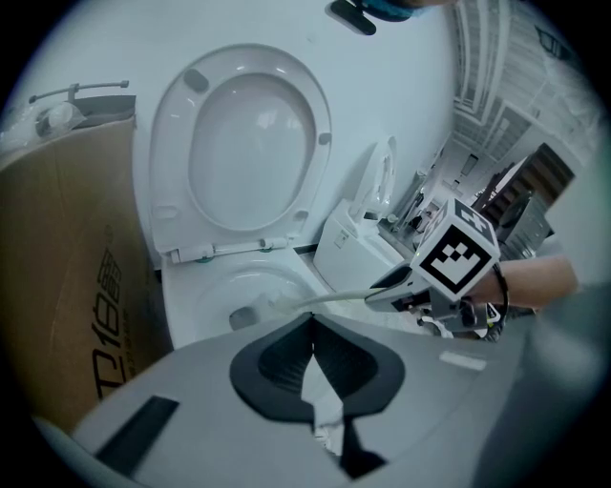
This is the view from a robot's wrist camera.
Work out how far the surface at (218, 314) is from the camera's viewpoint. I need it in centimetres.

Depth: 33.6 cm.

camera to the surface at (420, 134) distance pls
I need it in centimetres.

Close to 100.8 cm.

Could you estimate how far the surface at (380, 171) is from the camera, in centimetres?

Estimated at 70.5 cm.

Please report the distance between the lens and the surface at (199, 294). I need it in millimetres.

252 mm, roughly.

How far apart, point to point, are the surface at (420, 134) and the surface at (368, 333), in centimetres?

About 184.5 cm apart.

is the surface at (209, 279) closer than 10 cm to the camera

no

